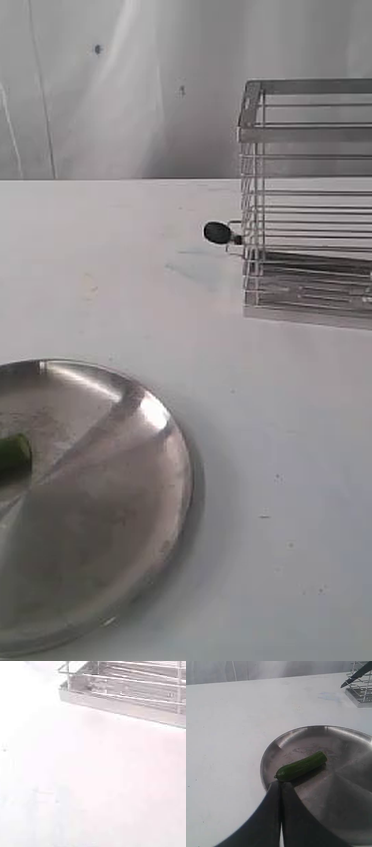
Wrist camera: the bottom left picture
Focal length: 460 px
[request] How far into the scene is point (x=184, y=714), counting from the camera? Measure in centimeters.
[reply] about 46.6 cm
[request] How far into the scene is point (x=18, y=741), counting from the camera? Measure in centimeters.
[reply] about 45.8 cm
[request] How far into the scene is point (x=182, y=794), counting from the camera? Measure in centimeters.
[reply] about 38.4 cm
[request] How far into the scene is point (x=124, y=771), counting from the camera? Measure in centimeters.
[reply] about 41.2 cm
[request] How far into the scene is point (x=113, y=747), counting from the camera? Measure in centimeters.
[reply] about 44.5 cm
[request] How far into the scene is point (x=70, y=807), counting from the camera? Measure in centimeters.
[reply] about 37.5 cm
